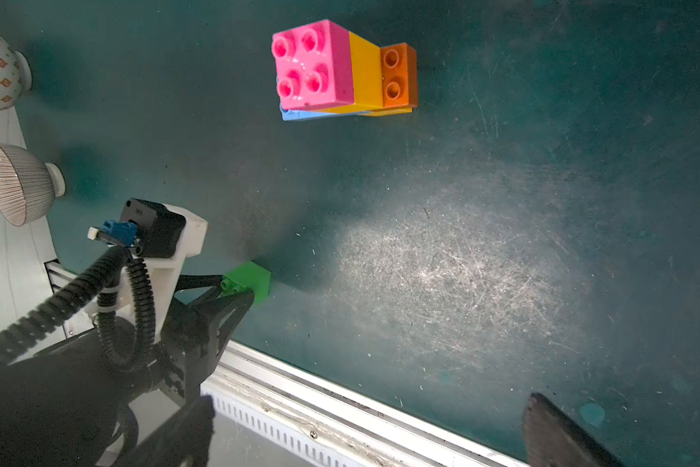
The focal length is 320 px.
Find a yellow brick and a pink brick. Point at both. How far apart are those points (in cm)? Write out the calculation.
Yellow brick: pixel (363, 50), depth ≈ 16.8 cm
Pink brick: pixel (310, 50), depth ≈ 14.1 cm
Gap in the image plane ≈ 2.8 cm
Depth gap = 16.8 − 14.1 = 2.7 cm
Distance = √(gap in the image plane² + depth gap²) = √(2.8² + 2.7²) = 3.9 cm
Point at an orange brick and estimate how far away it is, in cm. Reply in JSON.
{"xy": [398, 56], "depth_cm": 18.0}
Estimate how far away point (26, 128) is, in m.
0.530
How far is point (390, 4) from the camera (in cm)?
23.3
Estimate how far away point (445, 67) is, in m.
0.226
